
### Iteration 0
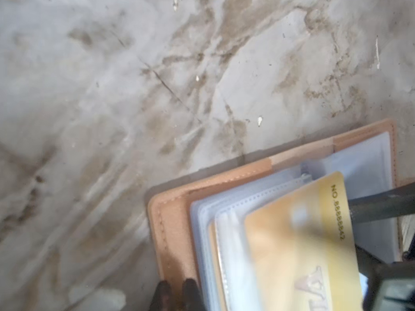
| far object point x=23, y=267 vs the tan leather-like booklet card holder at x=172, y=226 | tan leather-like booklet card holder at x=172, y=226 |
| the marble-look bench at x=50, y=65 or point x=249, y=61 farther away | point x=249, y=61 |

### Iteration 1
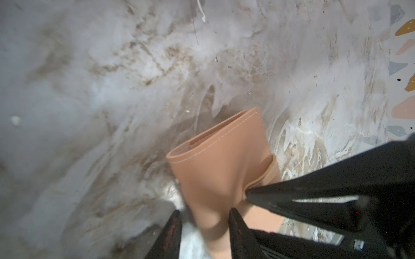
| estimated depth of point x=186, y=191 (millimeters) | 86 |
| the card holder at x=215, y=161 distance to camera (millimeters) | 88 |
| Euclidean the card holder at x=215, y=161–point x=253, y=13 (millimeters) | 117 |
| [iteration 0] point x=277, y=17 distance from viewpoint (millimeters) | 129 |
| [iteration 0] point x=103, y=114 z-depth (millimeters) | 84 |
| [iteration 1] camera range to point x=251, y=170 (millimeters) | 105 |
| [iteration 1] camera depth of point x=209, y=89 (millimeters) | 104 |
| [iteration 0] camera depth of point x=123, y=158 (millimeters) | 88 |
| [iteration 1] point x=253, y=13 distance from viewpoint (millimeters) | 119 |
